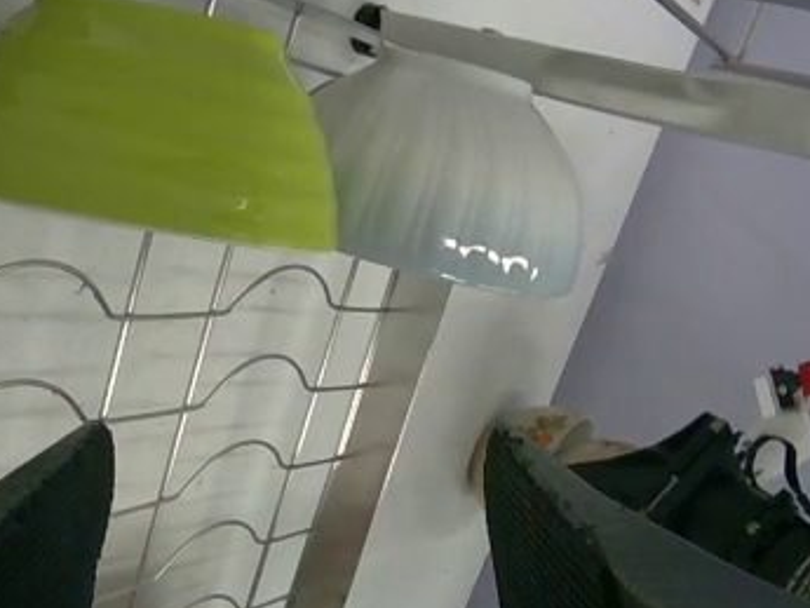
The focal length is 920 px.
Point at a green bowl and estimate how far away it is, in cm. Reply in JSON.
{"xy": [137, 125], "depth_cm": 19.0}
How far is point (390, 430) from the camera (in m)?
0.440
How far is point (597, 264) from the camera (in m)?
0.822
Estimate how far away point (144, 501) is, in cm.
41.1
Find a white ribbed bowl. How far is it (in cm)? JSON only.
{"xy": [447, 179], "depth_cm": 27.5}
